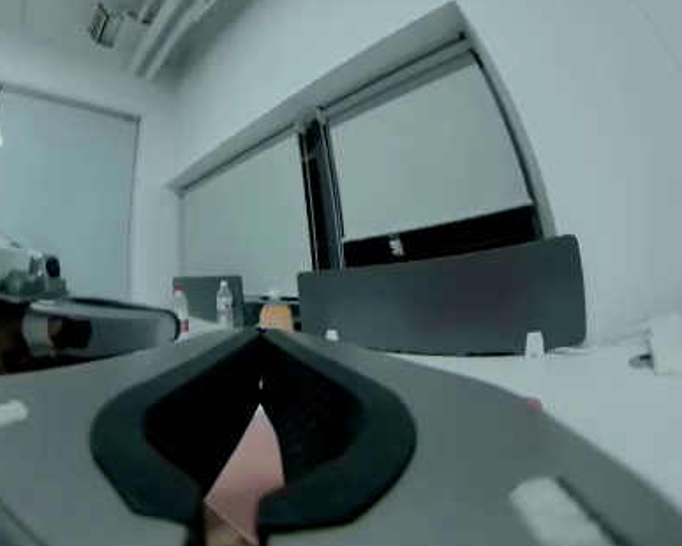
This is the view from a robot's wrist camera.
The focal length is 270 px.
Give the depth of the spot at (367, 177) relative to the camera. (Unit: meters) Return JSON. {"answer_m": 1.036}
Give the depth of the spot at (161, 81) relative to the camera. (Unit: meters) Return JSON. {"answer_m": 1.560}
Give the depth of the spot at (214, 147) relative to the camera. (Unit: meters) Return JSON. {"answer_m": 1.296}
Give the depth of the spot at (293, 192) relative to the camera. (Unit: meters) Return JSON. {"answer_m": 1.192}
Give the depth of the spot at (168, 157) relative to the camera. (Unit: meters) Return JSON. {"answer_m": 1.691}
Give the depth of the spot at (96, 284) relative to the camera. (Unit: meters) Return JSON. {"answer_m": 1.299}
